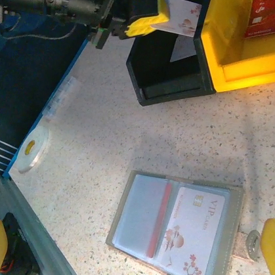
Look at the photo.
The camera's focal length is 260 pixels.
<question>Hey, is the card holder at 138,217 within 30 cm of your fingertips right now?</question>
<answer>Yes.</answer>
